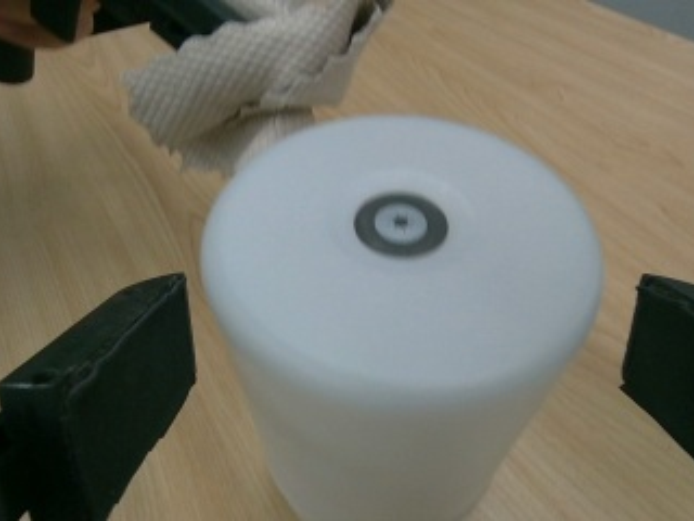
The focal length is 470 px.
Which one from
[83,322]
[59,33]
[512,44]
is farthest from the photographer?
[512,44]

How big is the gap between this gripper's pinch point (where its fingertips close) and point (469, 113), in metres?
0.27

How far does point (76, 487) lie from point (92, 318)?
0.02 m

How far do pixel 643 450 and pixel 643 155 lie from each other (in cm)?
21.0

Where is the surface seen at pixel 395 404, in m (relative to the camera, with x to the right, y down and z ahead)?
(0.009, 0.025, 0.082)

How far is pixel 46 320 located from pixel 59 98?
0.708 ft

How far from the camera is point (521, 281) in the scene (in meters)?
0.09

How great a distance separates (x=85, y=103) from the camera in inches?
14.18

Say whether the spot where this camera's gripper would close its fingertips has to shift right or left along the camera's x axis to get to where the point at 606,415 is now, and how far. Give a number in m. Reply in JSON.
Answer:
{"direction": "right", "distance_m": 0.095}

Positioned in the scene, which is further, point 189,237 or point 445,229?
point 189,237

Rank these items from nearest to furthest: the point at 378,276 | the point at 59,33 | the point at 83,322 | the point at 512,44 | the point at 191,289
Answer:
the point at 83,322
the point at 378,276
the point at 59,33
the point at 191,289
the point at 512,44

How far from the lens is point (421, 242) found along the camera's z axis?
0.325 feet

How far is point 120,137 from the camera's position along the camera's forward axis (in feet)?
1.08

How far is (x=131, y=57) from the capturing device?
1.335 feet

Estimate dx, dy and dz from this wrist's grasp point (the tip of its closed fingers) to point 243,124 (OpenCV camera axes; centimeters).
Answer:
(-4.9, -5.4, 5.3)

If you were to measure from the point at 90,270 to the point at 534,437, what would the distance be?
0.751 ft

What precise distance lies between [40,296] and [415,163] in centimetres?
21.6

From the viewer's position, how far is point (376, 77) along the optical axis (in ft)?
1.25

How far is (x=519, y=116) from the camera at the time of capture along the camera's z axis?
0.34 meters

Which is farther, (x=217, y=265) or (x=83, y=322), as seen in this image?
(x=217, y=265)

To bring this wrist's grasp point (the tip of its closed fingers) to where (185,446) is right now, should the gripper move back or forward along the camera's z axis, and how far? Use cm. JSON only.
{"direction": "forward", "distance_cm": 7.6}

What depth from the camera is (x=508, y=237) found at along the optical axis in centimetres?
10.0

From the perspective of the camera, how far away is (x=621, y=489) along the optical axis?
6.76 inches

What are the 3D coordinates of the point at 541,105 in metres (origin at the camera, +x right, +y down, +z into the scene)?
(0.148, -0.118, 0.351)

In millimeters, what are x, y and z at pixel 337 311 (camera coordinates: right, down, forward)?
(-2, 10, 89)

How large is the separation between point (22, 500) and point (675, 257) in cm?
29.0
